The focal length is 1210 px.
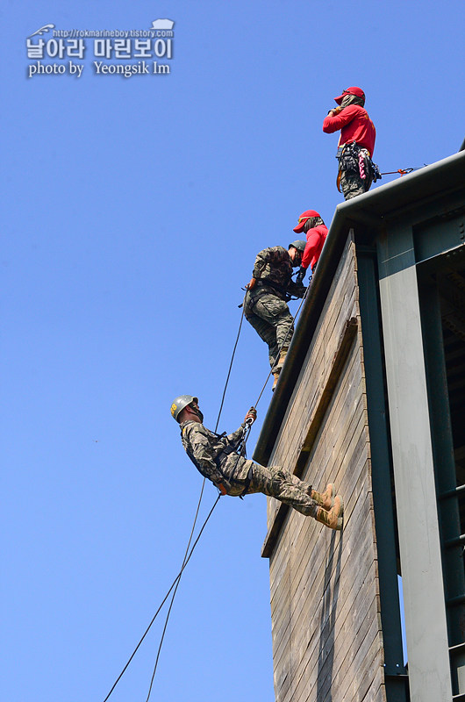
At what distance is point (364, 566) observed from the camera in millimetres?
9867

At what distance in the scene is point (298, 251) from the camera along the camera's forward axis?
1730 centimetres

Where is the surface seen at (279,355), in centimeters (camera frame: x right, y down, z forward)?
(64, 7, 1650)

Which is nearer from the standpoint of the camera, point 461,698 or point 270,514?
point 461,698

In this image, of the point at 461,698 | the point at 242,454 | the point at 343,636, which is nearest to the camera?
the point at 461,698

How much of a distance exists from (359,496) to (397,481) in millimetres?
644

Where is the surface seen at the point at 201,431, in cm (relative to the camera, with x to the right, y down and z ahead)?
(-33, 85, 1288)

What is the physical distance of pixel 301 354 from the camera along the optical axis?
13062 millimetres

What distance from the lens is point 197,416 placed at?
13.3 m

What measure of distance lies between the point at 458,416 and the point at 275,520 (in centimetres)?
261

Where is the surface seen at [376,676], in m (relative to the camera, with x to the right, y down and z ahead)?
(1.09, 2.45, 9.11)

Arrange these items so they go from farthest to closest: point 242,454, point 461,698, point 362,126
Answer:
1. point 362,126
2. point 242,454
3. point 461,698

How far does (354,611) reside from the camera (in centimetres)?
1008

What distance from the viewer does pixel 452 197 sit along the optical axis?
411 inches

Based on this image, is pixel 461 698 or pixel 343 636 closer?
pixel 461 698

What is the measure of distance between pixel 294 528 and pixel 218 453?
4.59 feet

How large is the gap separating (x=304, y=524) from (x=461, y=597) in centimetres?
390

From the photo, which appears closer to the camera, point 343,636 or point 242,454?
point 343,636

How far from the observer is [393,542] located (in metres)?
9.71

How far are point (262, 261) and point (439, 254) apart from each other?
6.89 metres

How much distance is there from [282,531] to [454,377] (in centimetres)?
312

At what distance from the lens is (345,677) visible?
1019 cm

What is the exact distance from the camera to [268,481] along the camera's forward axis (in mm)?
12227
